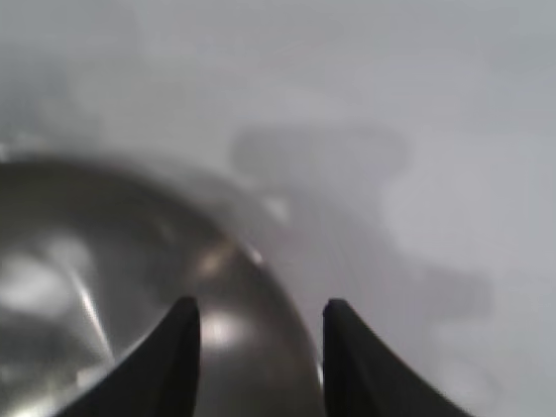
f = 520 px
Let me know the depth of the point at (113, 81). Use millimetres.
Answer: about 320 millimetres
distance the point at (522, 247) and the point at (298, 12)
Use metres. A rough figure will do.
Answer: about 0.19 metres
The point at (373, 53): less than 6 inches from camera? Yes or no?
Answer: no
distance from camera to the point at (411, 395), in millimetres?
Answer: about 83 millimetres
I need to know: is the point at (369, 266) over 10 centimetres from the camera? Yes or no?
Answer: yes
